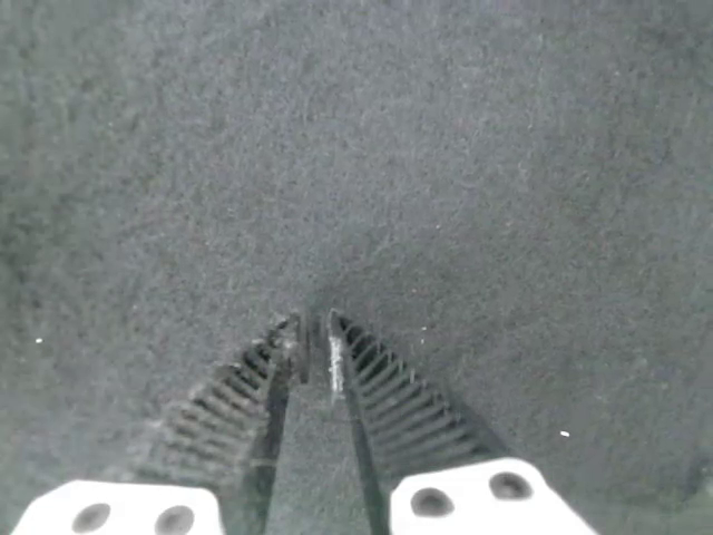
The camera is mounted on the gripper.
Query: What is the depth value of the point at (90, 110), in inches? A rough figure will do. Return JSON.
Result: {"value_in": 5}
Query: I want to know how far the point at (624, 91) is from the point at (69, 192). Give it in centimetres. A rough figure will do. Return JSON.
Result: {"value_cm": 14}
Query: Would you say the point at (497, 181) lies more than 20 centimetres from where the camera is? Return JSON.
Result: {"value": false}
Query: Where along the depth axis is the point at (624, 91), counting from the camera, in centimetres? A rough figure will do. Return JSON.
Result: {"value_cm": 12}
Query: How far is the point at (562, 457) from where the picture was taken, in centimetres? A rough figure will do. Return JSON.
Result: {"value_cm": 14}
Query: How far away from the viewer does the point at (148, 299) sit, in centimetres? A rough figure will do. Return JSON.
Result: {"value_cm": 13}
